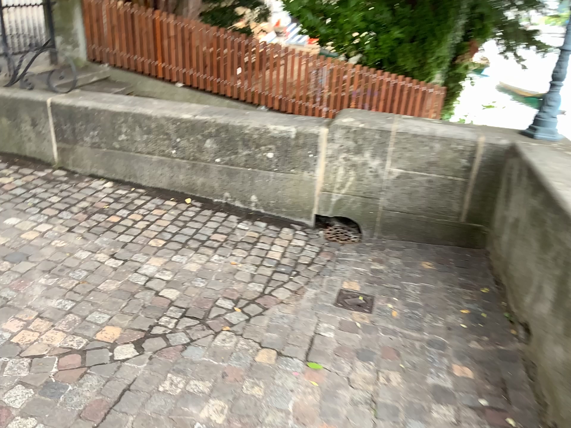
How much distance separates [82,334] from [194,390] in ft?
2.01

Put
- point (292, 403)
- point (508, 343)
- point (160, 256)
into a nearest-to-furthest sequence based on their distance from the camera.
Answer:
point (292, 403), point (508, 343), point (160, 256)

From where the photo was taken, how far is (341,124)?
327cm

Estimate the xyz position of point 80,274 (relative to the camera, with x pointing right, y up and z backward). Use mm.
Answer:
(-1073, -321, -2531)

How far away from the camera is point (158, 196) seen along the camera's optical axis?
3602mm

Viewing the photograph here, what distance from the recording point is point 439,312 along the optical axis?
8.32 feet

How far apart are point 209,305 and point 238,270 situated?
0.42 meters

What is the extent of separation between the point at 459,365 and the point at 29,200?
286 centimetres

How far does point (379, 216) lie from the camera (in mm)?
3418

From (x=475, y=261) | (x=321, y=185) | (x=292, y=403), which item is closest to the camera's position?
(x=292, y=403)

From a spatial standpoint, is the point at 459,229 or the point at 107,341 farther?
the point at 459,229

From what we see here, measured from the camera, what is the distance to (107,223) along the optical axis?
3092 mm

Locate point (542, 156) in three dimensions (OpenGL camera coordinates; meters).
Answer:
(1.47, 0.33, -2.66)

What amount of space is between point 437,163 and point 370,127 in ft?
1.67

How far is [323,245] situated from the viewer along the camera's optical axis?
3.25 meters

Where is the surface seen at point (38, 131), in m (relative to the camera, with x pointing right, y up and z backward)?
(-1.93, 0.66, -3.75)

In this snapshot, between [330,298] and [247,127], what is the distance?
1.44 meters

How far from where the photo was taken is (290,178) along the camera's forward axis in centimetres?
346

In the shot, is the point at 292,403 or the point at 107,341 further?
the point at 107,341

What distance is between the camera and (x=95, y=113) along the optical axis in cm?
361

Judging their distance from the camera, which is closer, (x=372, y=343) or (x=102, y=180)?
(x=372, y=343)

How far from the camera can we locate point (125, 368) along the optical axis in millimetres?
1940

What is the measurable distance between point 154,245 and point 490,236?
219 centimetres
